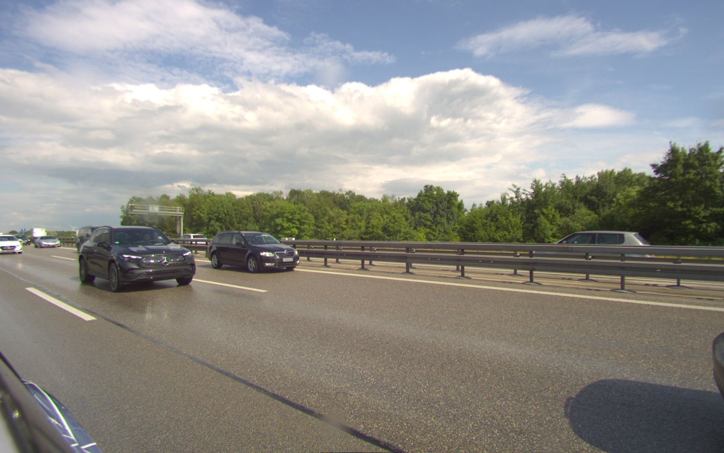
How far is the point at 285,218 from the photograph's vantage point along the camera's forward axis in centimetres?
6740

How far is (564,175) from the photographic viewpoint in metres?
68.2

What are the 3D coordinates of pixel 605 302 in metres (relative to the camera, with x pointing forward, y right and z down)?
(7.24, 4.79, 1.44)

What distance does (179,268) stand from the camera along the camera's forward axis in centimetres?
1026

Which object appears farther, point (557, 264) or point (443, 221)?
point (443, 221)

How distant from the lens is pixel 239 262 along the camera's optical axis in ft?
44.9

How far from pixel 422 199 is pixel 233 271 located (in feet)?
187

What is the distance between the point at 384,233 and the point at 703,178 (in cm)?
3973

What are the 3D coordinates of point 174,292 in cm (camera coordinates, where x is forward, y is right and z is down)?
(925, -447, 162)

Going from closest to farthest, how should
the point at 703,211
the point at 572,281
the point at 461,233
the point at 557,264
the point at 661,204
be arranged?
the point at 557,264, the point at 572,281, the point at 703,211, the point at 661,204, the point at 461,233

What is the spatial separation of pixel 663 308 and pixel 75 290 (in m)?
13.4

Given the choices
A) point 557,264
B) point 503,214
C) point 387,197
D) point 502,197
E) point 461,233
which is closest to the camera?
point 557,264

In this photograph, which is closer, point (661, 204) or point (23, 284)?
point (23, 284)

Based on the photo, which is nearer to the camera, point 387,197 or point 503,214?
point 503,214

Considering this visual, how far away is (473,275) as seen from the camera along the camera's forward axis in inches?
478

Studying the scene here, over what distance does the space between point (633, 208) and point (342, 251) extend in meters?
27.9

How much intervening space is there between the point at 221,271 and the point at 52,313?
23.6 ft

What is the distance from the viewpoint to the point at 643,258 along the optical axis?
10180 mm

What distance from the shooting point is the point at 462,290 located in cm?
890

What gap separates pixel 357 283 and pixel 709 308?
715cm

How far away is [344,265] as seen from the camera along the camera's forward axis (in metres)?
16.6

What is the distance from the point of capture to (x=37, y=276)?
13.4m

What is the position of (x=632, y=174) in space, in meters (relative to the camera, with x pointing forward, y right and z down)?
(59.25, 43.54, -7.70)
